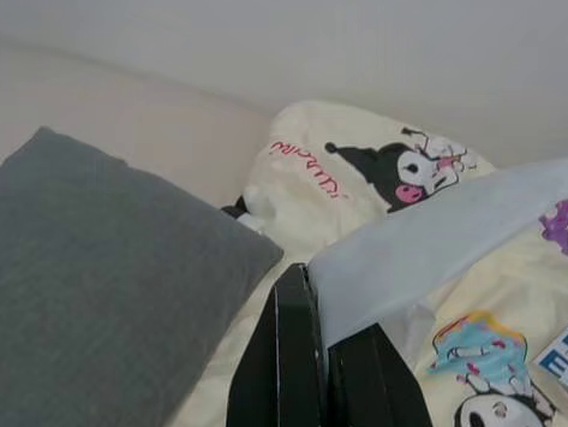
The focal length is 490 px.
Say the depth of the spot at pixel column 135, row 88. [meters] 0.851 meters.
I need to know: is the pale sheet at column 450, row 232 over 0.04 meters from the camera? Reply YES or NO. YES.
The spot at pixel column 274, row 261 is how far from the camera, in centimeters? 49.9 centimeters.
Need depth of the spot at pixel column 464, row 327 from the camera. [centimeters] 54.4 centimeters.
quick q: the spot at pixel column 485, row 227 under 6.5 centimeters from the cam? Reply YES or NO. NO.
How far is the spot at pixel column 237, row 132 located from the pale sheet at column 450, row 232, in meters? 0.751 meters.
